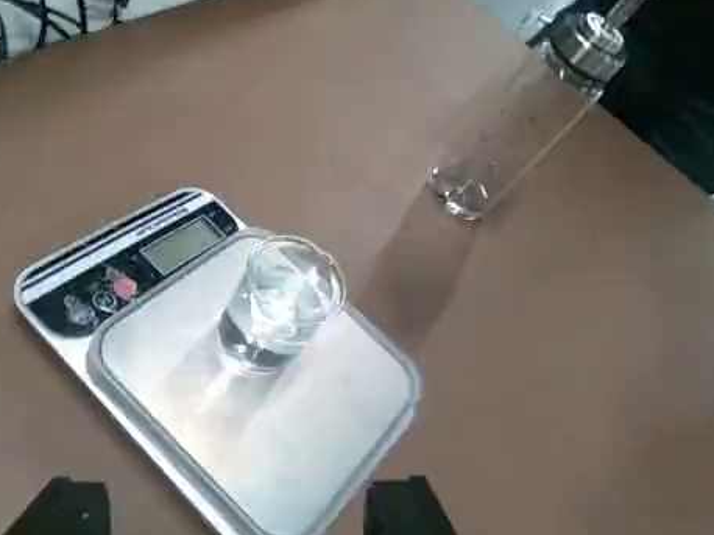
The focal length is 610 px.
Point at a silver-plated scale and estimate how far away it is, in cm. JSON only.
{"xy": [261, 386], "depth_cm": 32.0}
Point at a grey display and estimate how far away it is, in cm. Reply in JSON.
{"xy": [183, 244], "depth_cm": 36.9}
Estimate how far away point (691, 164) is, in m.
0.809
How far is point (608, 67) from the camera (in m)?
0.407
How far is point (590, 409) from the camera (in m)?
0.453
